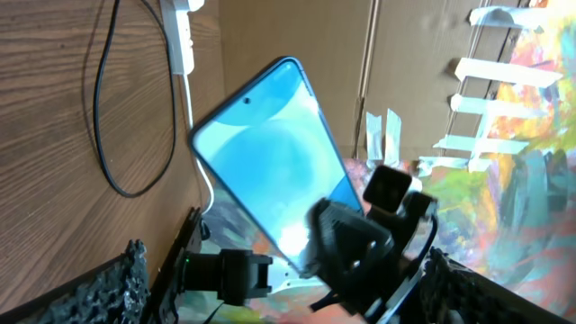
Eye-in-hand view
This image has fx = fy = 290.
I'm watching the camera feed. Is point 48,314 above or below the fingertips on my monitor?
below
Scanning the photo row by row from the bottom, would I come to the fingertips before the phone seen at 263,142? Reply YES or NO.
YES
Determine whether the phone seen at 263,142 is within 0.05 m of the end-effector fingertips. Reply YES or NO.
NO
